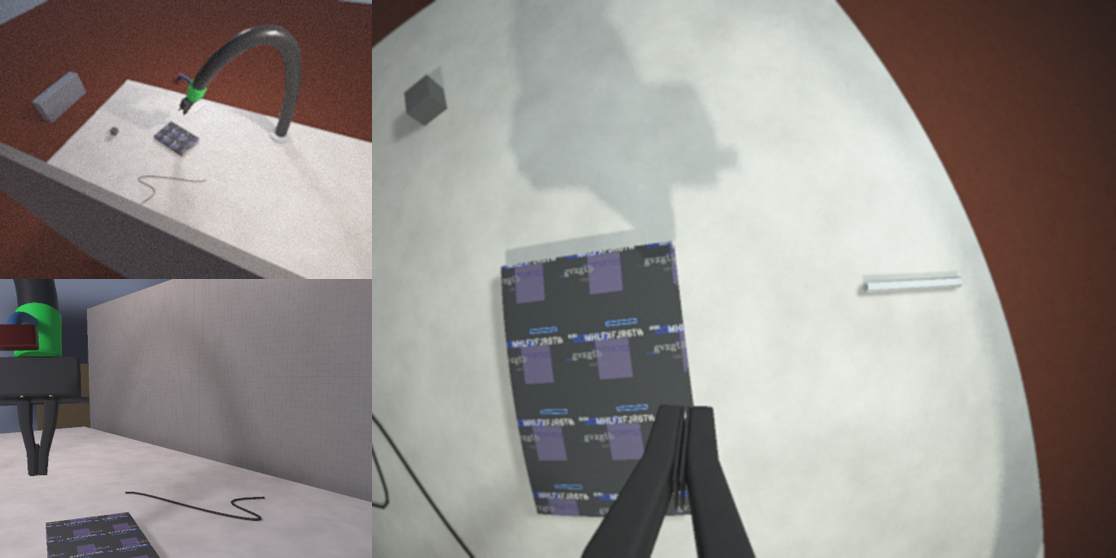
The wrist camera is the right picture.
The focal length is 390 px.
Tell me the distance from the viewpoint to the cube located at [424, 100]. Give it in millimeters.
~229 mm

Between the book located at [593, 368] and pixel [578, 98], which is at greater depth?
pixel [578, 98]

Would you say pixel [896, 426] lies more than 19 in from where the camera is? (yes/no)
no

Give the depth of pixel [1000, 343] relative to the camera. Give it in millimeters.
~263 mm

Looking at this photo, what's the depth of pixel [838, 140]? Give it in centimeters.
~27.1 cm

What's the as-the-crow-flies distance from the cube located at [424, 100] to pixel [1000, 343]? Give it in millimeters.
~520 mm

